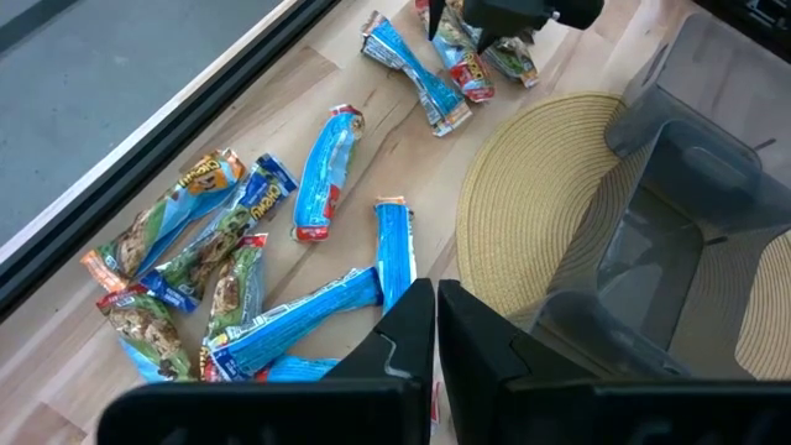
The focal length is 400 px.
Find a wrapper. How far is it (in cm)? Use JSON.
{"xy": [121, 258], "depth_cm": 27.9}
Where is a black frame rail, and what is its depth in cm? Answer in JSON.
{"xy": [37, 260], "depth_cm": 27.8}
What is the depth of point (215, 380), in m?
0.26
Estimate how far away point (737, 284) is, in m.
0.34
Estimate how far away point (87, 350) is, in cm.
27.8
